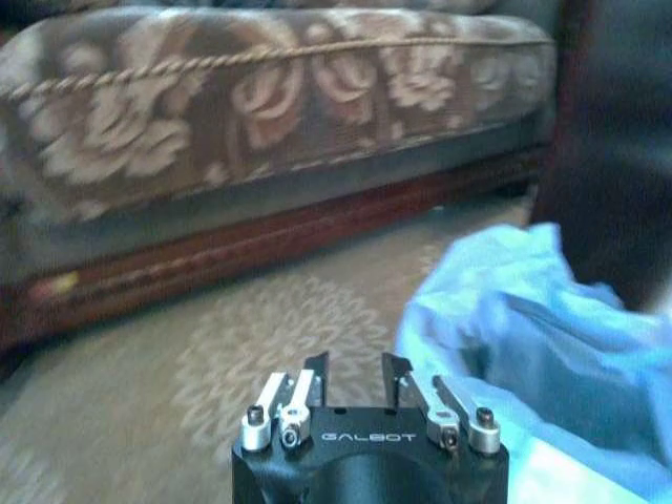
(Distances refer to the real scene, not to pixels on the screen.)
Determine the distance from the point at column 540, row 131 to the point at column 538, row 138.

~20 mm

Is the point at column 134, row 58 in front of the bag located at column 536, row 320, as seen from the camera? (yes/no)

no

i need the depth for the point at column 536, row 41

~973 mm

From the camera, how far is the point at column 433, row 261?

~981 mm

